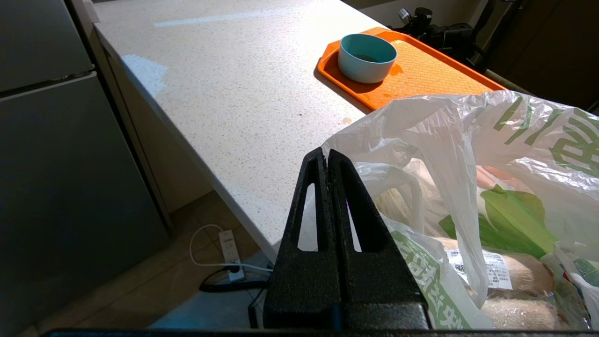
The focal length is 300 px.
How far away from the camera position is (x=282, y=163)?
1.419 feet

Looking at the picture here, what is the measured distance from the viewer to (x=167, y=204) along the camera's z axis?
1.11m

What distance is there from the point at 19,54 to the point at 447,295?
2.321ft

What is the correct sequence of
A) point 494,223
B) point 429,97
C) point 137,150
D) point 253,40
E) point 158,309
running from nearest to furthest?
point 429,97 → point 494,223 → point 253,40 → point 137,150 → point 158,309

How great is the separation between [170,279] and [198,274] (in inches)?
3.91

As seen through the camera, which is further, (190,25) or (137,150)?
(137,150)

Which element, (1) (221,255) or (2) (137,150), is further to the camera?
(1) (221,255)

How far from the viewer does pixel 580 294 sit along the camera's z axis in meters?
0.29

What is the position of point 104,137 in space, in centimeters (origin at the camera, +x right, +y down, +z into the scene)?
(-46.3, -7.5, 69.7)

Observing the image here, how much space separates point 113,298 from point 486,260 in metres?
1.17

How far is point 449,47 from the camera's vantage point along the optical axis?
115.5 centimetres

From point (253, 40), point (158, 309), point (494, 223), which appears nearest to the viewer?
point (494, 223)

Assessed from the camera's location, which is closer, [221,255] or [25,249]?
[25,249]

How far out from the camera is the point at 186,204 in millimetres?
1199

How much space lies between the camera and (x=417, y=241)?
0.23 metres

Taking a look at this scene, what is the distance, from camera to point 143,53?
0.57m

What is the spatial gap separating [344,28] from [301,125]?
0.37 metres

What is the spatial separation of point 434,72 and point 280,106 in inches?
13.65

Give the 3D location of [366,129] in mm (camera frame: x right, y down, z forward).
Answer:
(55, -35, 264)

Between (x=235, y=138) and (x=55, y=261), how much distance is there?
2.501 ft

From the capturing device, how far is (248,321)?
1.04 m

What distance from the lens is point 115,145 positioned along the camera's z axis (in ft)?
2.39

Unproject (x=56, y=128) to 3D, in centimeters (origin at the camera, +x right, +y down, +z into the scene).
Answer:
(-50.8, -8.4, 61.4)
